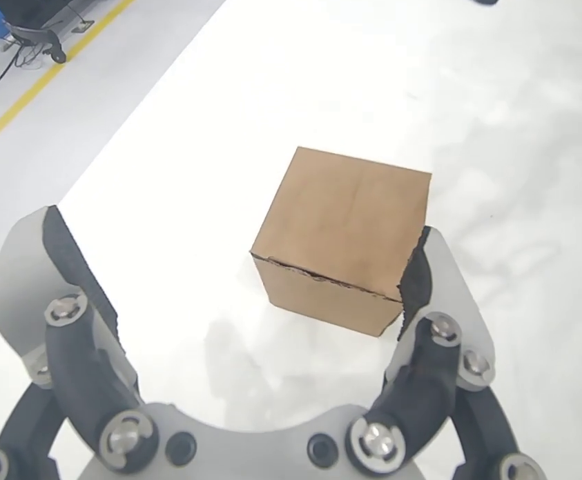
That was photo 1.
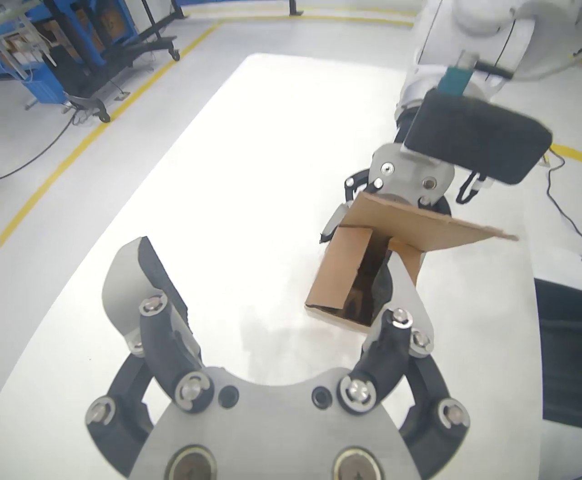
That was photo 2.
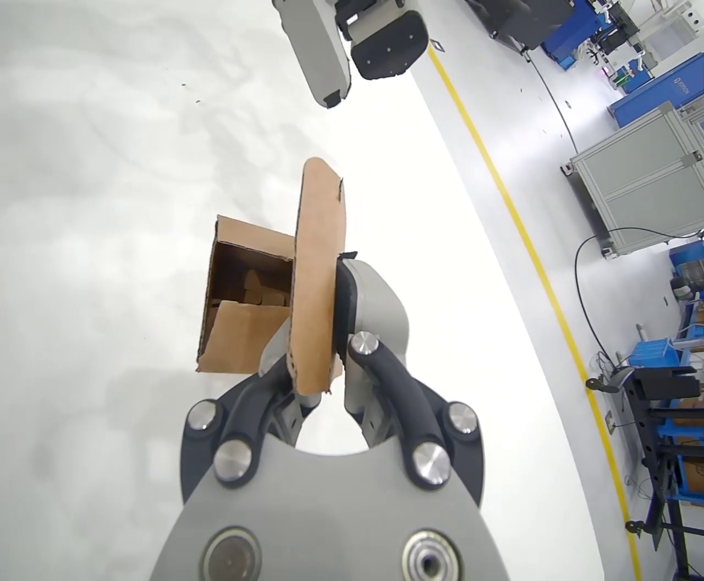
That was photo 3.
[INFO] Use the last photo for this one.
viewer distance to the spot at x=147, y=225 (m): 0.218
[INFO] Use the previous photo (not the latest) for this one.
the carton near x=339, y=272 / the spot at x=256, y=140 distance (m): 0.317
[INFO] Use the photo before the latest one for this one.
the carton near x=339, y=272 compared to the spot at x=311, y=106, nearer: carton near x=339, y=272
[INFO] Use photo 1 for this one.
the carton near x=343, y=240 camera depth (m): 0.177
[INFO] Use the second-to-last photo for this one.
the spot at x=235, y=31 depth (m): 2.216
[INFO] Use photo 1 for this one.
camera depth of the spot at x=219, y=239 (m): 0.269
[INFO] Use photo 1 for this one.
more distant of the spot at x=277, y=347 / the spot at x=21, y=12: spot at x=21, y=12
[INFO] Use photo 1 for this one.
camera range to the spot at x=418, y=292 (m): 0.109
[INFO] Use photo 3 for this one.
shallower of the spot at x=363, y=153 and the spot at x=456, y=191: spot at x=363, y=153
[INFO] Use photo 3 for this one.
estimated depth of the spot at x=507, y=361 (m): 0.335
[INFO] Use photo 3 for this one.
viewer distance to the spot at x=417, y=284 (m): 0.308
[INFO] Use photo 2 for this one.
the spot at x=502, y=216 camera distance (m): 0.300
